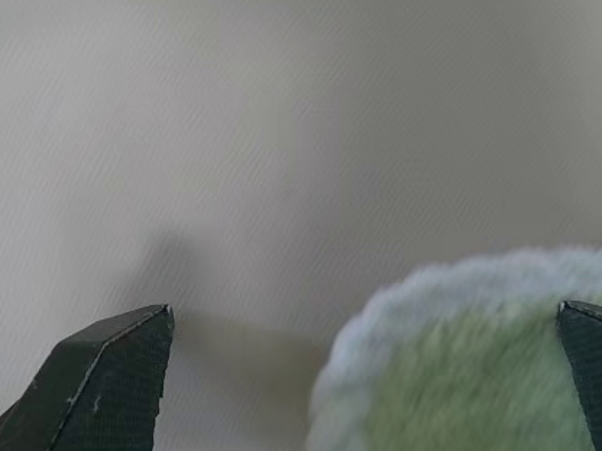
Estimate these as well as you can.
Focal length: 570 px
Q1. Q: distance between the surface at (485, 272) and the surface at (598, 246), in cm?
A1. about 2.4 cm

Q2. Say the depth of the surface at (266, 58). (Unit: cm)
A2. about 11.0 cm

Q3. Depth to the surface at (73, 253), please. (Unit: cm)
A3. about 10.8 cm

Q4. Please compute the straight-line distance between the surface at (528, 282) and the surface at (581, 415). (Unit: cm)
A4. about 2.5 cm

